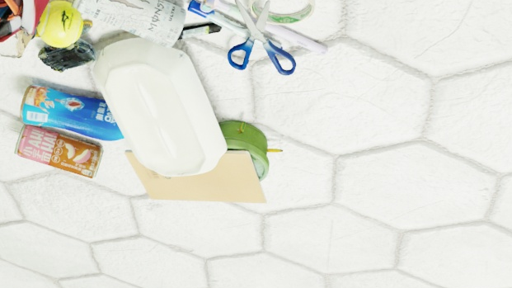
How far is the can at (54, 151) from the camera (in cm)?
131.9
